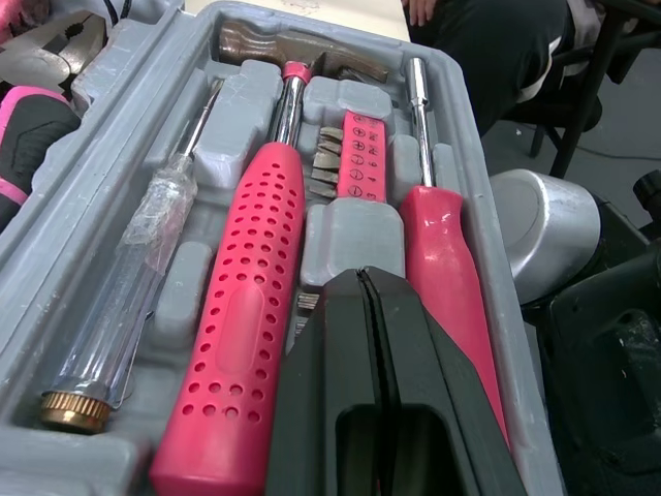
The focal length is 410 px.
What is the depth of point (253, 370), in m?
0.09
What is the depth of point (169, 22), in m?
0.16
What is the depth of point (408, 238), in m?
0.12
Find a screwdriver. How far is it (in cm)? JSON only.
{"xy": [441, 273], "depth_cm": 11.4}
